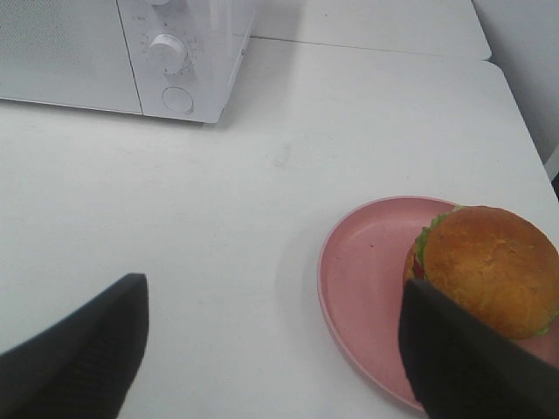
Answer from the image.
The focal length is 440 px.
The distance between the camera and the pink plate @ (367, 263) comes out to 40.6 cm.
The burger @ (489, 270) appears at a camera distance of 30.0 cm.
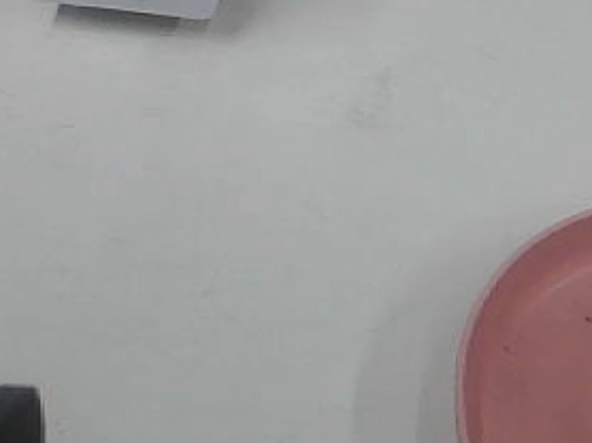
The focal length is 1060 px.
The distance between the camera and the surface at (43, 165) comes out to 48.4 cm.
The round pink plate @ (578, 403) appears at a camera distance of 39.1 cm.
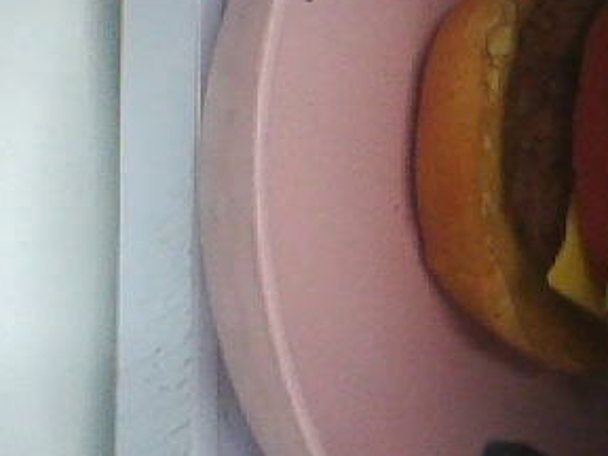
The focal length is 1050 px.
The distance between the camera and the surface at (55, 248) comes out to 25.2 cm.
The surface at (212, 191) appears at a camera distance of 21.4 cm.
